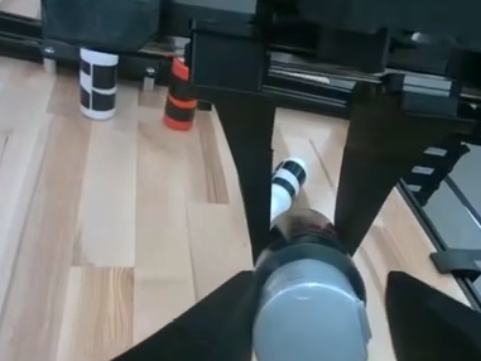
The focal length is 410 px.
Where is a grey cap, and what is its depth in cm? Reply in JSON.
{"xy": [309, 330], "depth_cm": 9.1}
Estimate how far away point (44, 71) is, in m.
0.456
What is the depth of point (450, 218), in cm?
214.2
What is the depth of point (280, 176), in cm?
40.3
